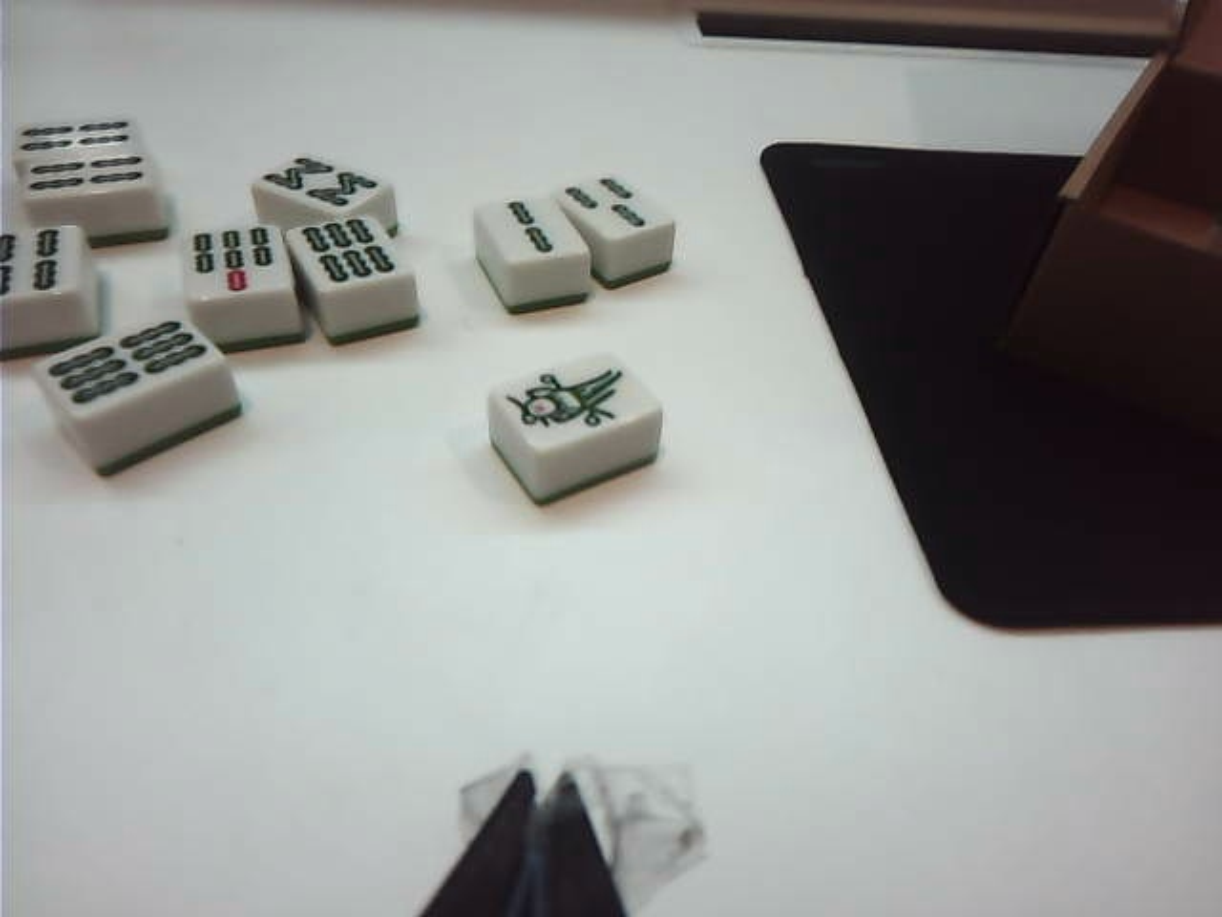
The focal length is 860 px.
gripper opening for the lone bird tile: 48 mm
